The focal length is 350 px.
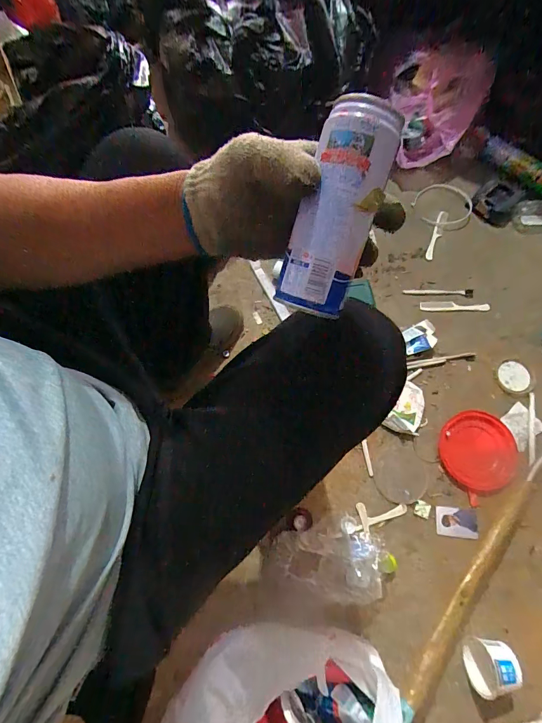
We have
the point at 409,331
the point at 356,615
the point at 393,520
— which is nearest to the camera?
the point at 356,615

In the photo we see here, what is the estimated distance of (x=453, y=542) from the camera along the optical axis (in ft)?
2.244

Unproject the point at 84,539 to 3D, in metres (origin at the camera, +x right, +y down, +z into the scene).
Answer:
(-0.140, 0.133, 0.265)

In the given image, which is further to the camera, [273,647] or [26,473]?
[273,647]

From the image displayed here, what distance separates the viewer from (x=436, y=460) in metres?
0.736

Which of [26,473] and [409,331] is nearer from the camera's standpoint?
[26,473]

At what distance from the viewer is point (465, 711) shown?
61.3 centimetres

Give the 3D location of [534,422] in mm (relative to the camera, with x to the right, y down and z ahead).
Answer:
(553, 128, 743)

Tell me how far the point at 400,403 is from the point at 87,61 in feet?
2.413

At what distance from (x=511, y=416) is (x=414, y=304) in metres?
0.315

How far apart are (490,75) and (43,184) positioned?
0.862m

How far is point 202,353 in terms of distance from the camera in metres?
0.431

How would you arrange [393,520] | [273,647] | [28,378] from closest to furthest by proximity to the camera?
[28,378] < [273,647] < [393,520]

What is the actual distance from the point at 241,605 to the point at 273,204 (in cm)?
72.1

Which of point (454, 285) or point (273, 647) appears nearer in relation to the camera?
point (273, 647)

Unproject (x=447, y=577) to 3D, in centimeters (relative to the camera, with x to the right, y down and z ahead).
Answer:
(33.2, 40.7, 66.8)

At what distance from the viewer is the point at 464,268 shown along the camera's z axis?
2.795 feet

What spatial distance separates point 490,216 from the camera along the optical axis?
860mm

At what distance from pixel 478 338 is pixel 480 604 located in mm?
539

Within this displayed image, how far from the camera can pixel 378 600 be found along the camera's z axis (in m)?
0.669

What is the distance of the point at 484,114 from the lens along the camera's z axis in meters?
0.768

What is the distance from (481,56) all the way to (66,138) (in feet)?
2.486

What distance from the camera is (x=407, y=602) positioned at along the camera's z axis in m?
0.671
